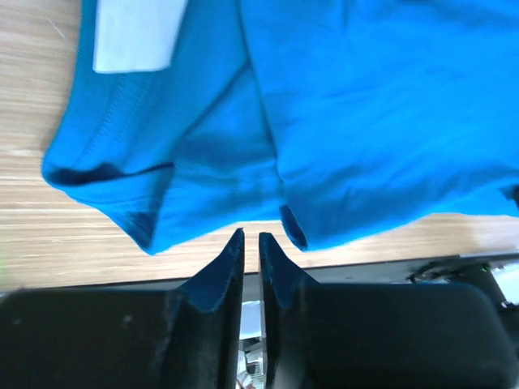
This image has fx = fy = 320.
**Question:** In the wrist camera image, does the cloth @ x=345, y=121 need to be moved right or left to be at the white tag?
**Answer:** Left.

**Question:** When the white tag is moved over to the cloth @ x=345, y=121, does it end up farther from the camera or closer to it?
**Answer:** Farther.

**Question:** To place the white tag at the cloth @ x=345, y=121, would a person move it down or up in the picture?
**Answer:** Down.

